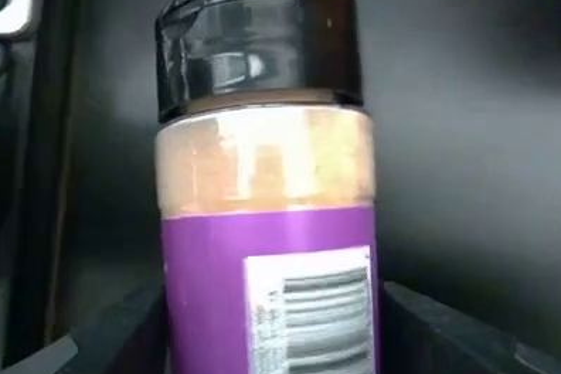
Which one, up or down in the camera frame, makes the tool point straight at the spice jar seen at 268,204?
up

